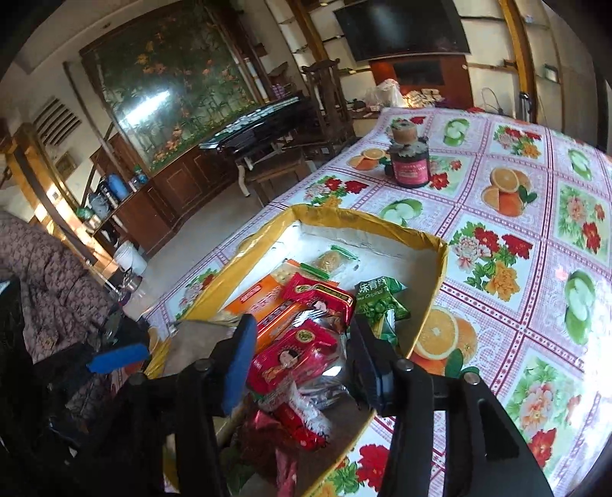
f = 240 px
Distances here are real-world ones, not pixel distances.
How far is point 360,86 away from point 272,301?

About 9.1 feet.

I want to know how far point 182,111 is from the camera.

About 7.0 feet.

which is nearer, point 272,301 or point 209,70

Point 272,301.

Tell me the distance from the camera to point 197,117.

About 7.5 feet.

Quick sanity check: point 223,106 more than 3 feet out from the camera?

Yes.

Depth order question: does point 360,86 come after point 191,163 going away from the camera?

No.

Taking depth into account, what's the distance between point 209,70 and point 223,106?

About 1.8 feet.

